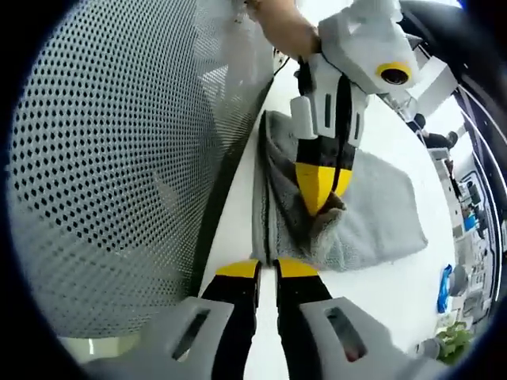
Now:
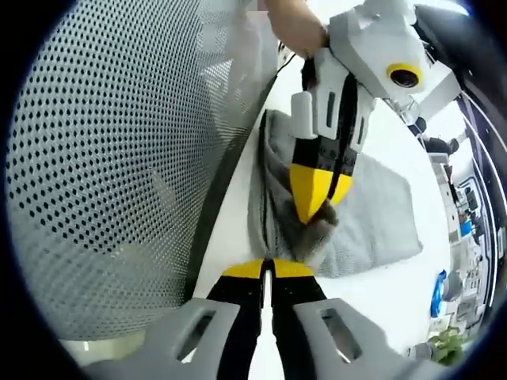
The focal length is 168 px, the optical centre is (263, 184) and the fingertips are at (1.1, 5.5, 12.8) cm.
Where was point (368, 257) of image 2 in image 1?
[373, 252]
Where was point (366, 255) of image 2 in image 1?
[370, 250]
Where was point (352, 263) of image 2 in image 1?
[357, 258]
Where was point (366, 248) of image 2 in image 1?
[370, 243]
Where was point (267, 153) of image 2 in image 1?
[270, 150]
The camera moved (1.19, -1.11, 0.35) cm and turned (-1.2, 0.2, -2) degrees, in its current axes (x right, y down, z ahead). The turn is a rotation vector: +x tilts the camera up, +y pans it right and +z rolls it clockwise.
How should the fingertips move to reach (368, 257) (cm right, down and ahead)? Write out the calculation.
Same point in image 1: (373, 252)
Lens distortion: too large to triangulate
Depth ~ 16.7 cm
Right of the camera ~ 13.4 cm
Down from the camera ~ 9.3 cm
From the fingertips = (right, down, depth) - fingertips = (13.4, 9.3, 16.7) - (1.1, 5.5, 12.8) = (12.3, 3.8, 3.9) cm
Would the fingertips close on that exact spot? no
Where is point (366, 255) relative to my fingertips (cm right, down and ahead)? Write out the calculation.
Same point in image 1: (370, 250)
Lens distortion: too large to triangulate
Depth ~ 16.8 cm
Right of the camera ~ 13.0 cm
Down from the camera ~ 8.9 cm
From the fingertips = (right, down, depth) - fingertips = (13.0, 8.9, 16.8) - (1.1, 5.5, 12.8) = (11.9, 3.4, 4.0) cm
Would the fingertips close on that exact spot? no
